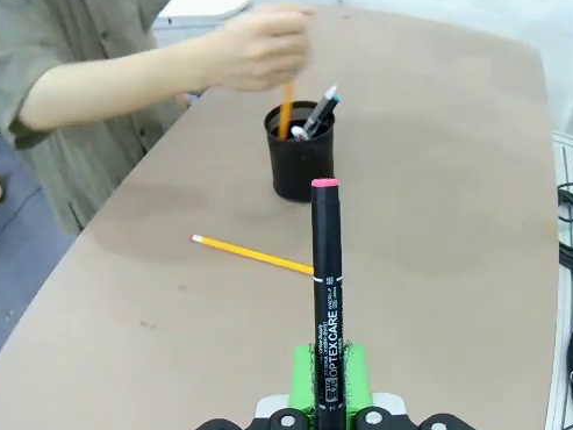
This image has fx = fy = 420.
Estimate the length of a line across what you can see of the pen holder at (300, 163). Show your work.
Actual size ≈ 12.4 cm
Opposite edges: (299, 101), (299, 201)
Apparent size = 201 − 101 = 100 px
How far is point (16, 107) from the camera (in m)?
0.397
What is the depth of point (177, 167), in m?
0.570
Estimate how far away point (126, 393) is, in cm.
38.3
